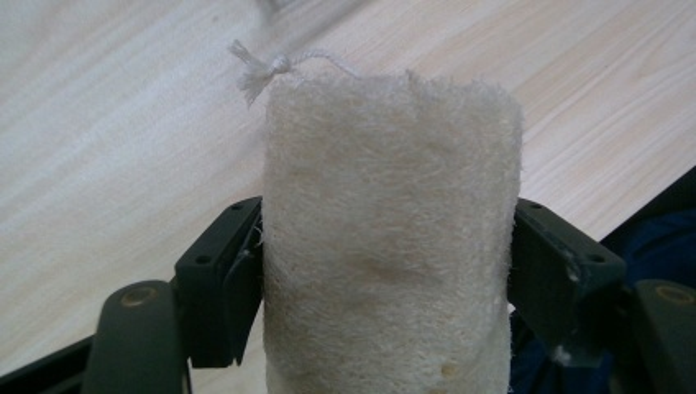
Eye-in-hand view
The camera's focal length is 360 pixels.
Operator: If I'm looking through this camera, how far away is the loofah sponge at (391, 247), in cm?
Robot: ~7.1 cm
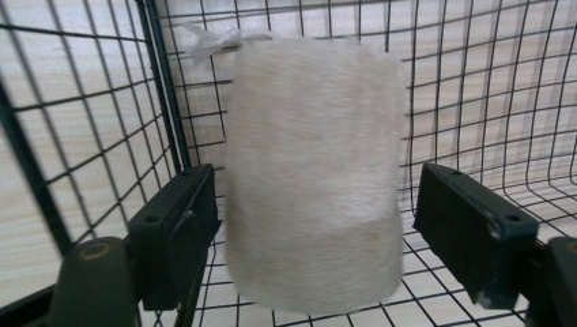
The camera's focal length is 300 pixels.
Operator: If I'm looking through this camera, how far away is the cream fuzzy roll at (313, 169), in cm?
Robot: ~6.9 cm
